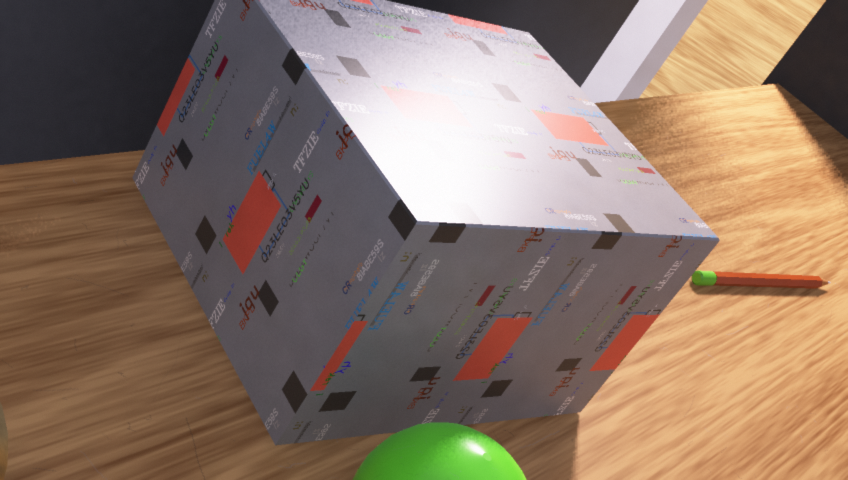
The distance between the lens and the pencil at (756, 280) is 66.9 cm.
Pixel (465, 82) and the box at (407, 218) differ in depth, and the closer of them is the box at (407, 218).
Of pixel (546, 32) and pixel (258, 140), the one nearer the lens is pixel (258, 140).
Looking through the camera, pixel (413, 467) is about 32.8 cm away.
Pixel (369, 234) appears at a camera distance of 34.6 cm.
A string stretched from pixel (413, 467) to the box at (407, 218) would measure 7.1 cm.
The scene depth at pixel (474, 435) is 34.1 cm.
Looking through the camera, pixel (596, 269) is about 40.3 cm away.
